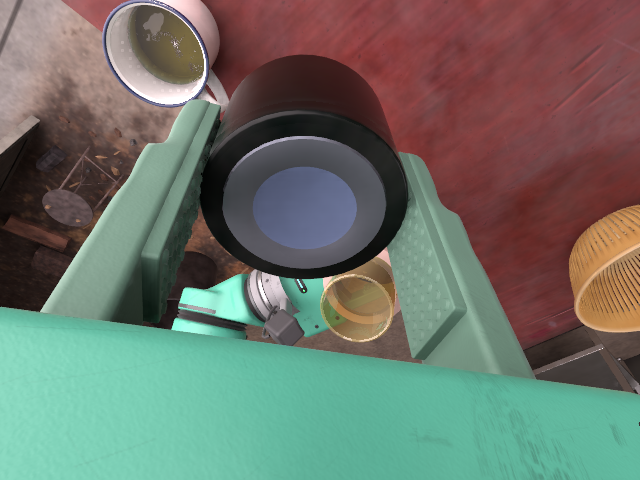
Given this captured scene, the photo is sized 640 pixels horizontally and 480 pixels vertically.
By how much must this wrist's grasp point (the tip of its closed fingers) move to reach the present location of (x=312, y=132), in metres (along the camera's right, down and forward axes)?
(0.003, 0.008, -0.044)

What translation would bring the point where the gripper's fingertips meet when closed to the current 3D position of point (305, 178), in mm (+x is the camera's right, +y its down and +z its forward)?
(1, 18, -35)

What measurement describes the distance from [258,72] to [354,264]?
0.071 metres

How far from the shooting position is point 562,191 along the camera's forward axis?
537mm

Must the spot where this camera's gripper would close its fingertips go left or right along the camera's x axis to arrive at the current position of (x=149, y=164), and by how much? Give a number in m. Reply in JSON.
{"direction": "left", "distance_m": 0.035}

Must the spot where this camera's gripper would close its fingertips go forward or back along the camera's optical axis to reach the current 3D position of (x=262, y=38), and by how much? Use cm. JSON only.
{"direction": "forward", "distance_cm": 25.4}

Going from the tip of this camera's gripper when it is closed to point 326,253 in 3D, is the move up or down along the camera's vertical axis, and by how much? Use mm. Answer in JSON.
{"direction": "down", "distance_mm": 39}

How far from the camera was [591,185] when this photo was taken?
53.1 centimetres

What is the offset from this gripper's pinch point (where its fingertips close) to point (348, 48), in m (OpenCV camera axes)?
(0.035, -0.168, 0.263)

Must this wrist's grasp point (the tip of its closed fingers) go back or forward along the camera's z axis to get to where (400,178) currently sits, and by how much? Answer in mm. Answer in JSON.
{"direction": "back", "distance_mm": 34}

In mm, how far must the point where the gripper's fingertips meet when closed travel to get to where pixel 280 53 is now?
313

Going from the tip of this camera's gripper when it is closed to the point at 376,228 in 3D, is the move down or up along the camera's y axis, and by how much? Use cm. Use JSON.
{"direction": "down", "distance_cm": 3.1}

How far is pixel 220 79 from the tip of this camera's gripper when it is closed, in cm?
33.2

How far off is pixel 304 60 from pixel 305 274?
0.231 feet

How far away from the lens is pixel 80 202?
1.248m

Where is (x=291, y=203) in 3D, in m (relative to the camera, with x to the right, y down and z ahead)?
(-0.008, -0.011, 0.112)

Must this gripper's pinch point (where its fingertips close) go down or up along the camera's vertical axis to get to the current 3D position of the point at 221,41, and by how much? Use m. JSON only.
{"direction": "up", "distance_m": 0.171}

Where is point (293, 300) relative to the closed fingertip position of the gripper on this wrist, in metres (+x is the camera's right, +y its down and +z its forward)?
(-0.022, 0.097, 0.252)

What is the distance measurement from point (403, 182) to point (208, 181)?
55 millimetres

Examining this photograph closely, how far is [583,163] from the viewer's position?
507 mm
